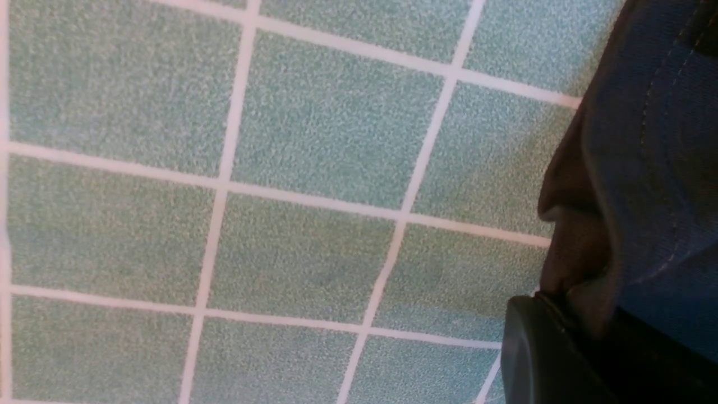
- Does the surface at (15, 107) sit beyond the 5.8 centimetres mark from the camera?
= Yes
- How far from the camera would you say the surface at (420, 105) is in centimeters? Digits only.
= 12.6
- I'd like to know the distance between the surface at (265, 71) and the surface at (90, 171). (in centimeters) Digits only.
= 4.8
